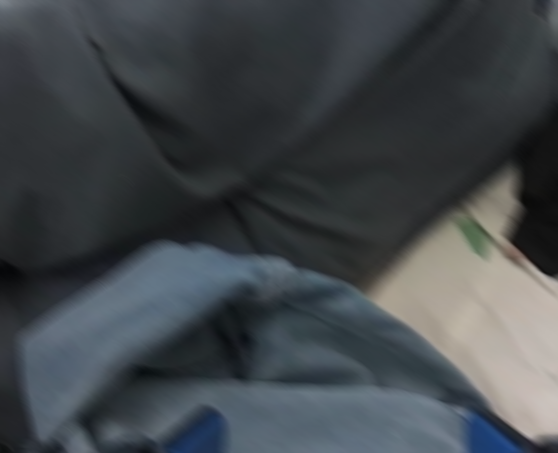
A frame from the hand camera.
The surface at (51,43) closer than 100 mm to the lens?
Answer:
no
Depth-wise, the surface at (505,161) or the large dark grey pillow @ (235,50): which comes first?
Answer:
large dark grey pillow @ (235,50)
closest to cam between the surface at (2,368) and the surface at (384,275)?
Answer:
surface at (2,368)
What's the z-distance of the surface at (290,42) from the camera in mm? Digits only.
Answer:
300
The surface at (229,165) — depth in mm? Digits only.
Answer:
333
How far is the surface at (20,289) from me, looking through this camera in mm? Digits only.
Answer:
297
